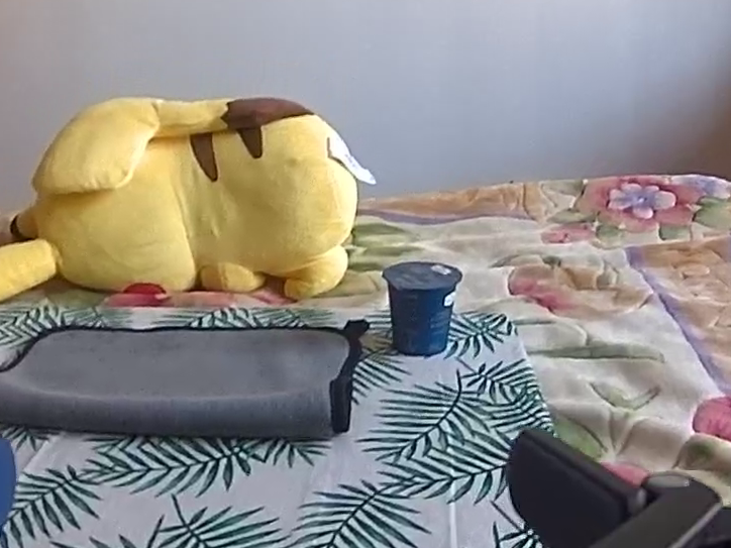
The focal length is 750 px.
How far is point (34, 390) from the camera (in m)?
0.546
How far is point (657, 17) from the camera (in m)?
1.561
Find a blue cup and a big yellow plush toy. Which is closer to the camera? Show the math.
Blue cup: pixel (421, 288), depth ≈ 60.2 cm
Big yellow plush toy: pixel (169, 193), depth ≈ 83.2 cm
Compare the depths: 60.2 < 83.2
Closer to the camera: blue cup
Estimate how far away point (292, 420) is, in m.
0.501
